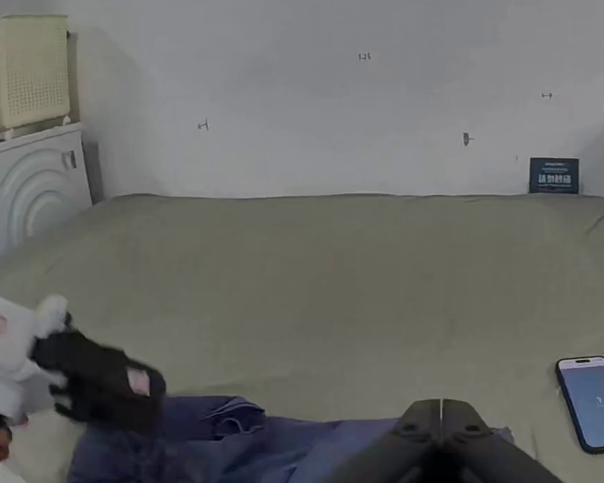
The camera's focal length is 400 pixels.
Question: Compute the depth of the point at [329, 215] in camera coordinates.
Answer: 111.4 cm

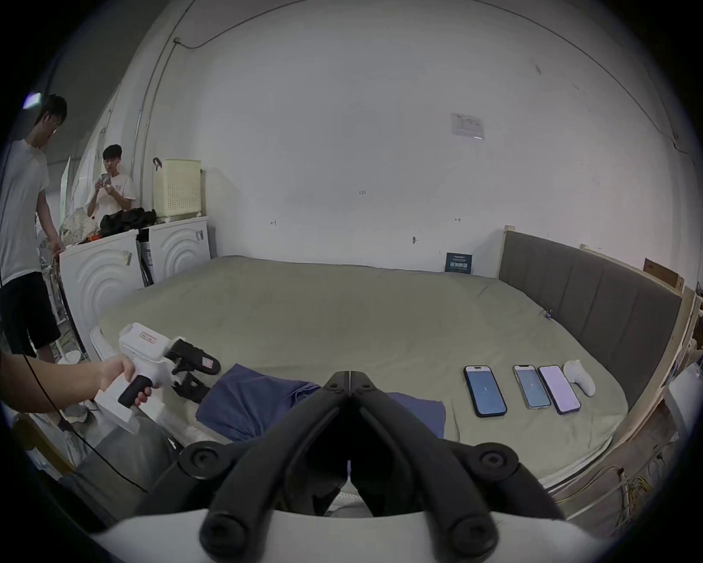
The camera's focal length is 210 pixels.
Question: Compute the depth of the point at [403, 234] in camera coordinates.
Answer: 126.1 cm

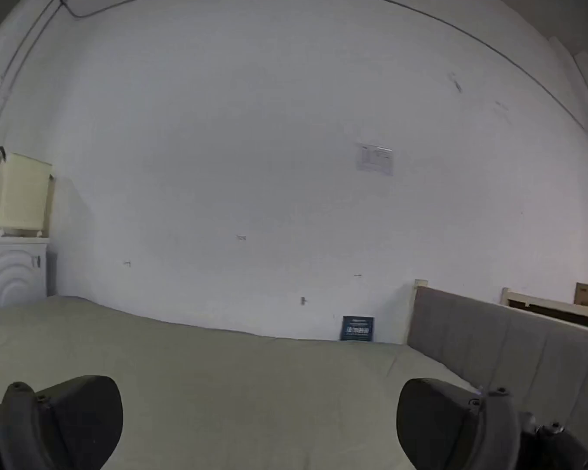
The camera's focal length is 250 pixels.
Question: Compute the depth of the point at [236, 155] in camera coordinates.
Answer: 123.0 cm

